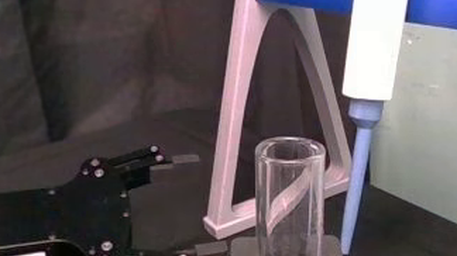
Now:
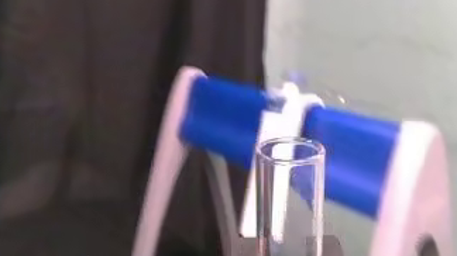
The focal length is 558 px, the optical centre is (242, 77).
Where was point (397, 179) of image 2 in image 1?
out of view
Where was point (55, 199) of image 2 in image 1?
[138, 110]
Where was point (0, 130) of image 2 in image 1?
[69, 35]
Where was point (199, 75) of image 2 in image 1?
out of view
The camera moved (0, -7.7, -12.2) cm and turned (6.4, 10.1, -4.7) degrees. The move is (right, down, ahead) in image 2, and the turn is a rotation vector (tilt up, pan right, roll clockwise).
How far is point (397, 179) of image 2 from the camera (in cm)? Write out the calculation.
In image 1: out of view, so can't triangulate
Depth by eye ~ 37.4 cm
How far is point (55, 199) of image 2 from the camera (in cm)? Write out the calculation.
In image 1: (138, 110)
Lens distortion: small
Corrected for the turn = (138, 110) rotated by (-6.4, -10.1, 4.7) degrees = (24, 163)
Parallax in y = 163 - 199 = -36 px
Pixels from centre = 163 - 77 = 86 px
Depth = (focal length * move down - pixels from centre * move ahead) / parallax = (558 * (-7.7) - 86 * (-12.2)) / (-36) = (-4296.6 - (-1049.2)) / (-36) = -3247.4 / (-36) = 90.2 cm
